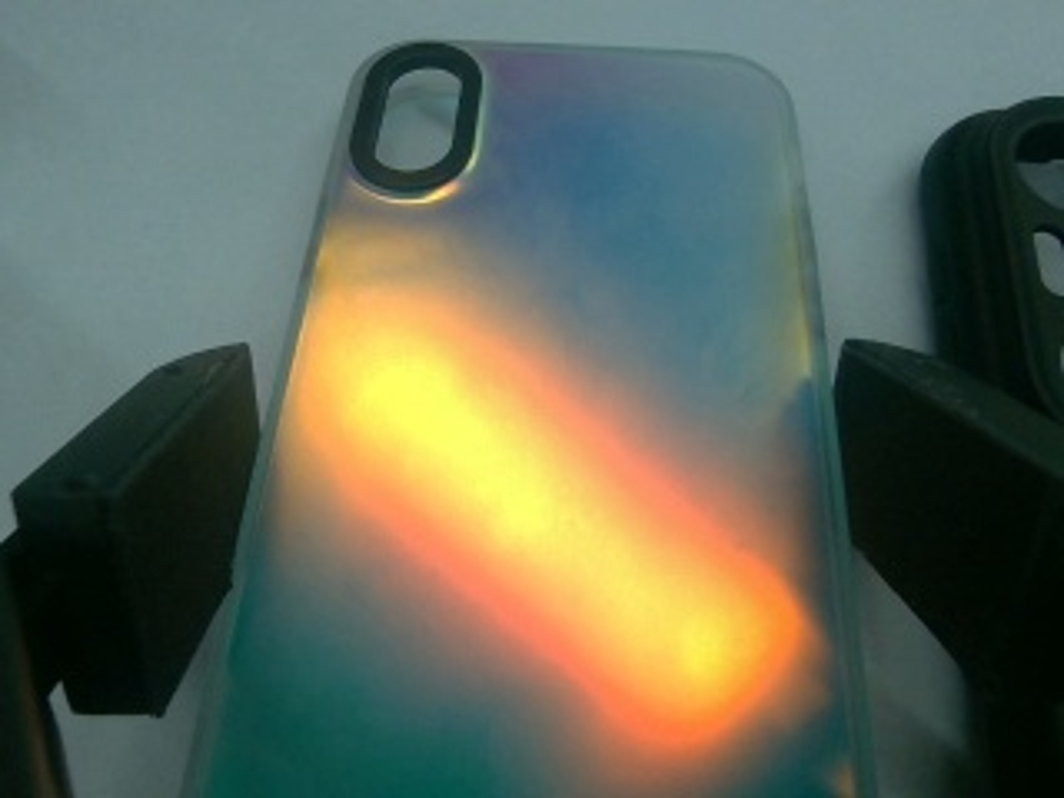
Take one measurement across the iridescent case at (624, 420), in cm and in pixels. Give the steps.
Actual size: about 6.5 cm
Edges: (277, 420), (829, 420)
Apparent size = 829 - 277 = 552 px
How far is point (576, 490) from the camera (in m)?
0.08
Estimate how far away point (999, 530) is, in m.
0.07
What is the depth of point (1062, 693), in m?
0.07
